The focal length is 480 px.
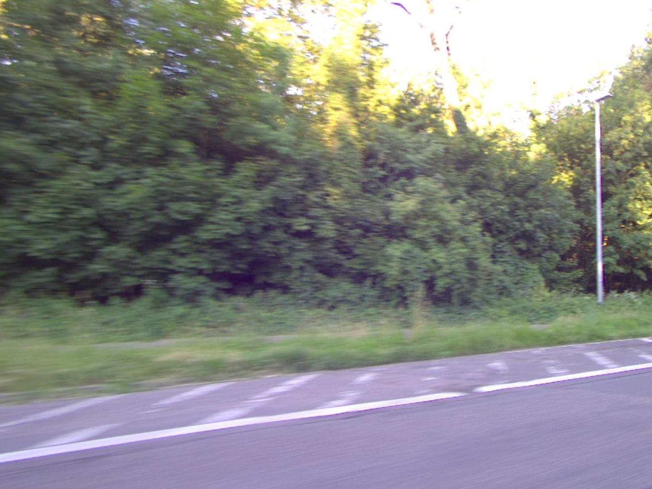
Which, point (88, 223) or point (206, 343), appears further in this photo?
point (88, 223)

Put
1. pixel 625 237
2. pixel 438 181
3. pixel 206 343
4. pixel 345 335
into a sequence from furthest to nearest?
pixel 625 237
pixel 438 181
pixel 345 335
pixel 206 343

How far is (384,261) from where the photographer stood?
48.5ft

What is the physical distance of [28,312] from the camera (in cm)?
1096

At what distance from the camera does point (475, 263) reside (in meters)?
15.1

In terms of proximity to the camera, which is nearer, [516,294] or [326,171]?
[326,171]

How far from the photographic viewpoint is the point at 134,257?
12.0 meters

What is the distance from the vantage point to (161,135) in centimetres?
1267

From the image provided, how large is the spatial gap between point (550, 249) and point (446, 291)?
685cm

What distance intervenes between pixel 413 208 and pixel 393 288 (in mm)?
2784

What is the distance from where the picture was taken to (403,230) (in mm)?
15826

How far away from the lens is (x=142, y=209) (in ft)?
38.8

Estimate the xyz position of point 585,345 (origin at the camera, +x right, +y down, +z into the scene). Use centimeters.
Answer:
(578, 216, 1026)

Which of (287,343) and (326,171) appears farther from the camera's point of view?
(326,171)

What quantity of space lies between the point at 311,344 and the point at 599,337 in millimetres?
7388

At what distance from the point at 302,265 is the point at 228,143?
4.08 meters

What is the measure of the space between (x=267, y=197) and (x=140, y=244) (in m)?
3.36

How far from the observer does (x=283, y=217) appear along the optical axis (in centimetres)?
1386

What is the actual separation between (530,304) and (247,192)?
10573mm

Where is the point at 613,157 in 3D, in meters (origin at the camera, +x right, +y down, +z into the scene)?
(16.00, -4.65, 25.88)

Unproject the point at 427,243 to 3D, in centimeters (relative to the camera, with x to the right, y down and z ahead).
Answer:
(313, -4, 1475)

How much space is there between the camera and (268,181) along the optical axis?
13.6m

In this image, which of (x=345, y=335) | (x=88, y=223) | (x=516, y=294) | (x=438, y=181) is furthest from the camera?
(x=516, y=294)
